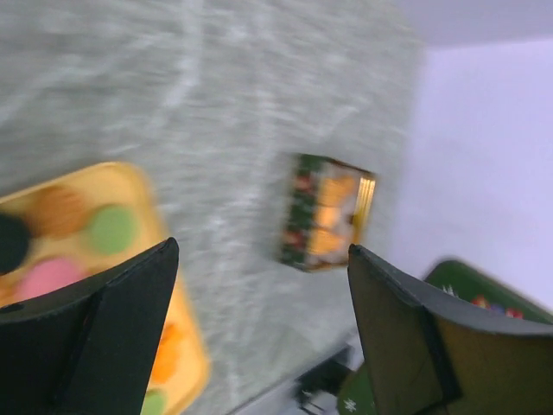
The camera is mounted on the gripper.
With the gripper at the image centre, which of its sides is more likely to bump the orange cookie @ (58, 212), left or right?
left
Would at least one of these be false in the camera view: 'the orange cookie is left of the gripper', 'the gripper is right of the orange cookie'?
no
